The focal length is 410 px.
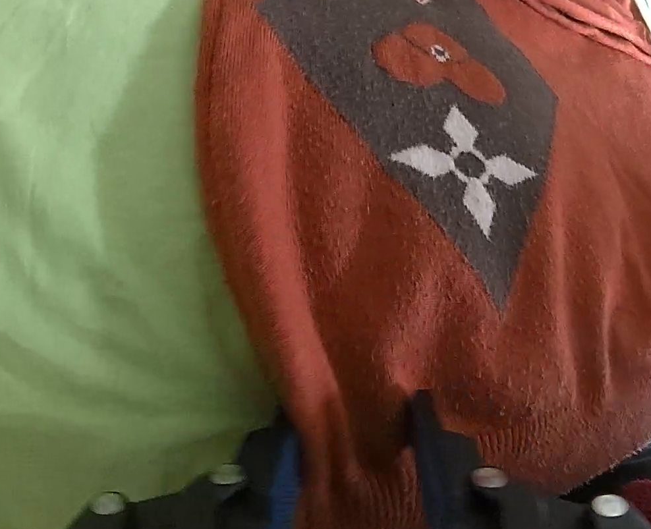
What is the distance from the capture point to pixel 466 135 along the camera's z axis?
0.148 meters

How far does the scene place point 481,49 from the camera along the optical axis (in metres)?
0.183

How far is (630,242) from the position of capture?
0.539 ft

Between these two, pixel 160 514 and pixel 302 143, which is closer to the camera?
pixel 160 514

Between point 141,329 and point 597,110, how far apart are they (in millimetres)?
265

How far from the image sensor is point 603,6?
0.280m

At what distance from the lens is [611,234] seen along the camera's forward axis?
0.518 feet

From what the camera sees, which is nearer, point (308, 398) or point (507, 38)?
point (308, 398)

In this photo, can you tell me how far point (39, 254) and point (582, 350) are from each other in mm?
192

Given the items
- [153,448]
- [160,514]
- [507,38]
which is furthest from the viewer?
[507,38]

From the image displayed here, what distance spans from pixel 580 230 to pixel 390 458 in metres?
0.124

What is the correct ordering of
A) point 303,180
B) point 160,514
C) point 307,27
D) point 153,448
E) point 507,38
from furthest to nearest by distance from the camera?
1. point 507,38
2. point 307,27
3. point 303,180
4. point 153,448
5. point 160,514

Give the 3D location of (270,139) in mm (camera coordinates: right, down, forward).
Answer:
(-18, -40, 125)

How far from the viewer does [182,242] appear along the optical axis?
0.384 ft

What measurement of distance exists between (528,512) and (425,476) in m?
0.028

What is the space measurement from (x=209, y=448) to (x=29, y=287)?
0.238 ft

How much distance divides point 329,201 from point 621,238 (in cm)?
14.7

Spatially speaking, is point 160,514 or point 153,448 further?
point 153,448

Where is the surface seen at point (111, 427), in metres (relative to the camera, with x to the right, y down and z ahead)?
(-0.062, 0.044, 0.097)

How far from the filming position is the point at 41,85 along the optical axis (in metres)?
0.111

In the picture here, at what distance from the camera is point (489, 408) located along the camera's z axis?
116 millimetres

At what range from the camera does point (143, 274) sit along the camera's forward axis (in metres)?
0.110

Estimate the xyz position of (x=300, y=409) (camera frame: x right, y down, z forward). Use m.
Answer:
(-0.007, 0.037, 0.101)
